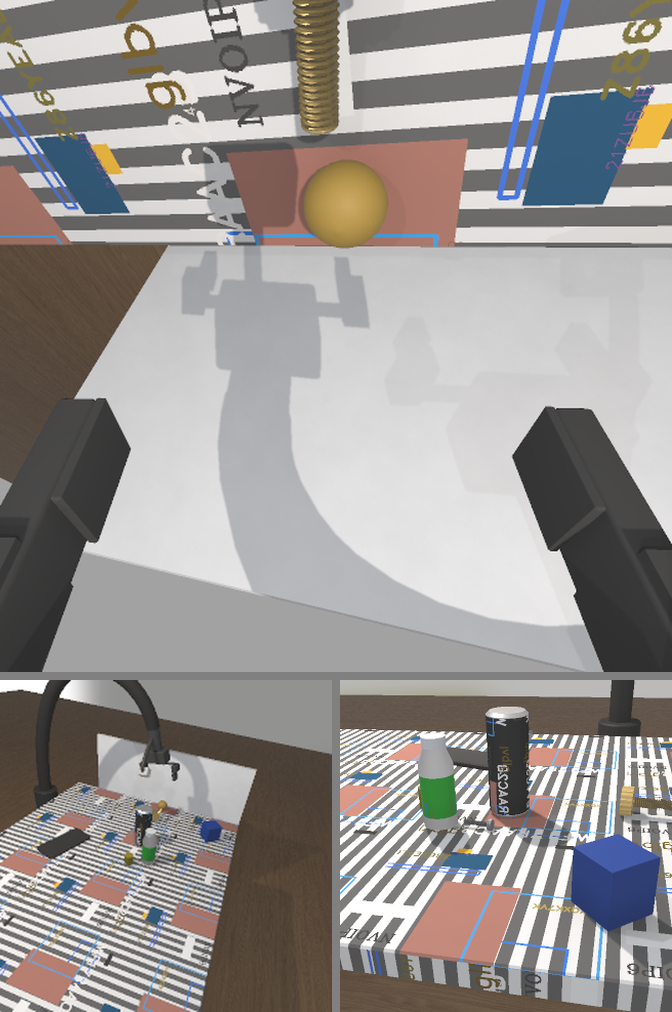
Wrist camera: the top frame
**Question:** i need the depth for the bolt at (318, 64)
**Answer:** I'd estimate 14.8 cm.

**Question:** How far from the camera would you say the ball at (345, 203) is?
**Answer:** The ball at (345, 203) sits about 17.9 cm away.

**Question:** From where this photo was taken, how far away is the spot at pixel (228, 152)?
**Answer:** Close to 20.7 cm.

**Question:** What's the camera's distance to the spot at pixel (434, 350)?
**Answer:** Depth: 42.7 cm.

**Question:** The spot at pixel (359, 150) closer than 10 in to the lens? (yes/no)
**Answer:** yes

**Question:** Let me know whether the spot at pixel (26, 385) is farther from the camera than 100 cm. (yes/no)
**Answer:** yes

